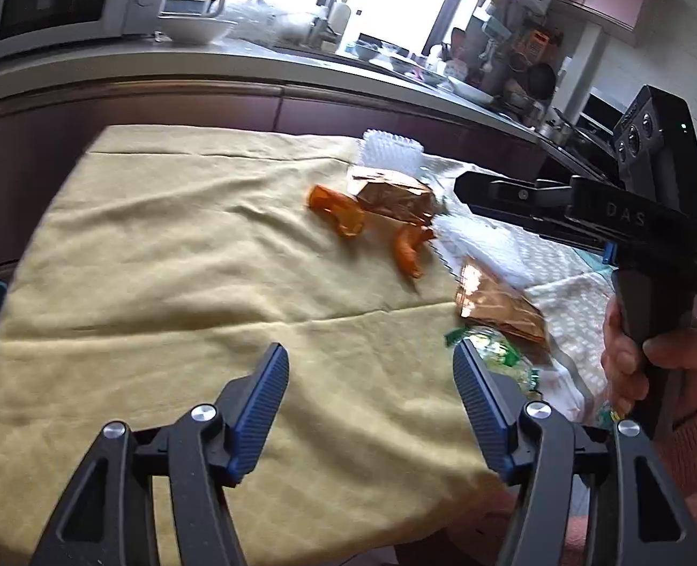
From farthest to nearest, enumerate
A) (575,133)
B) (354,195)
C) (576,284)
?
(575,133)
(576,284)
(354,195)

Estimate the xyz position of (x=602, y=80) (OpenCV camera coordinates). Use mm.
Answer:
(1501, -1190, 1235)

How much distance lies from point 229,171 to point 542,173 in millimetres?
1594

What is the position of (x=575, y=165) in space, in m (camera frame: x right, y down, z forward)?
(1.073, -0.548, 1.226)

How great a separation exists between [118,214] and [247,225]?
0.366ft

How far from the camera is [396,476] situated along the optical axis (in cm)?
14.7

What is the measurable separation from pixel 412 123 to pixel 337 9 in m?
0.589

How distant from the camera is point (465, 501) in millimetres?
147

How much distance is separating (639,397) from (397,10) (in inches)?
68.66

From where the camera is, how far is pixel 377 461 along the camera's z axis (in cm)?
15.1

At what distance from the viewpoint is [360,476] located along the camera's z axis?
0.471 feet

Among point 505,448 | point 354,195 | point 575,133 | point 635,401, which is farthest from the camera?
point 575,133

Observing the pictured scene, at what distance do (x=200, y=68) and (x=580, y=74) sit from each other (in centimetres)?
203.7

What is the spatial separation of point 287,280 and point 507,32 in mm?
1980

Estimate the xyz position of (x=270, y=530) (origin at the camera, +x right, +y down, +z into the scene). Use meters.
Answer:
(-0.036, 0.109, 0.112)

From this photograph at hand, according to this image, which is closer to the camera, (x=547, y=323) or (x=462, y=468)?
(x=462, y=468)

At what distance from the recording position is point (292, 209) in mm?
293

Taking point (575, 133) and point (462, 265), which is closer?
point (462, 265)

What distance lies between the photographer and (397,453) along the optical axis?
15.7cm

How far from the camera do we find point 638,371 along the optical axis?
133mm

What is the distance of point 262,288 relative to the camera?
21.5 centimetres

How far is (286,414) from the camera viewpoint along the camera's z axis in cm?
15.8

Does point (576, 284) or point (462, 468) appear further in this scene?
point (576, 284)
